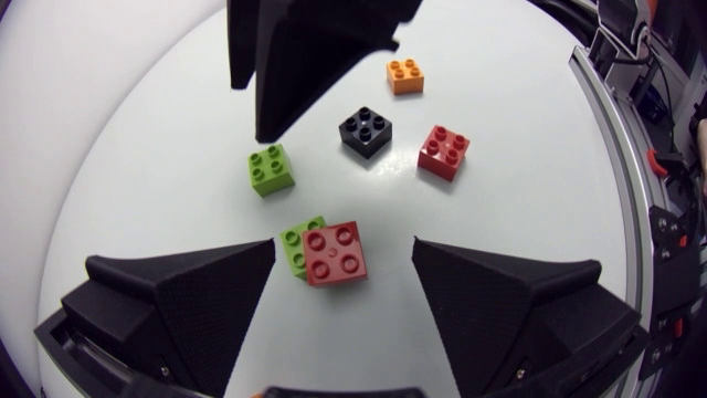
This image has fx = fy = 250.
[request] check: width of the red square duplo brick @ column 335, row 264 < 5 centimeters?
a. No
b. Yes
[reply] b.
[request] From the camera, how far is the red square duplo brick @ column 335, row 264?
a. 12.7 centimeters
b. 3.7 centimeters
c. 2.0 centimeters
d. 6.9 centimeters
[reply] a.
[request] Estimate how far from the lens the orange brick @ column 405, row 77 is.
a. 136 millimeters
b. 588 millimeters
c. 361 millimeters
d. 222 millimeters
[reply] d.
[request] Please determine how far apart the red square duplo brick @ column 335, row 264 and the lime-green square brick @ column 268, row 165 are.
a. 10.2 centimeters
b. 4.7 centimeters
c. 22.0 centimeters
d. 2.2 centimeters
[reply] a.
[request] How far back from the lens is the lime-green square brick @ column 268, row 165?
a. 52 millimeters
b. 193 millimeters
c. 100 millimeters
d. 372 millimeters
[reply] b.
